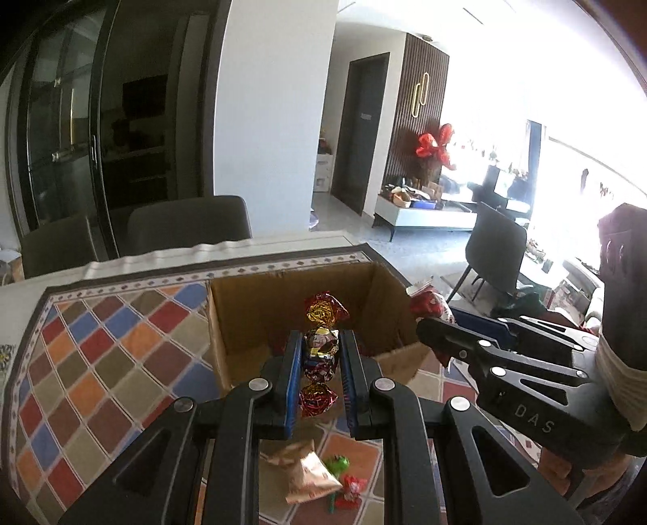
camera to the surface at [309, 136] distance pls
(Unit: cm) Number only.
126.9
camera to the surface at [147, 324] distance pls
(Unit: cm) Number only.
37.3
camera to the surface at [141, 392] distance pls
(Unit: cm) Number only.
26.8
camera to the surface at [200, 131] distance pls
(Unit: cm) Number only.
103.2
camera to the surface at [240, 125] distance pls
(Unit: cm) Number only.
107.8
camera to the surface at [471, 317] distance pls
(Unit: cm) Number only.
14.8
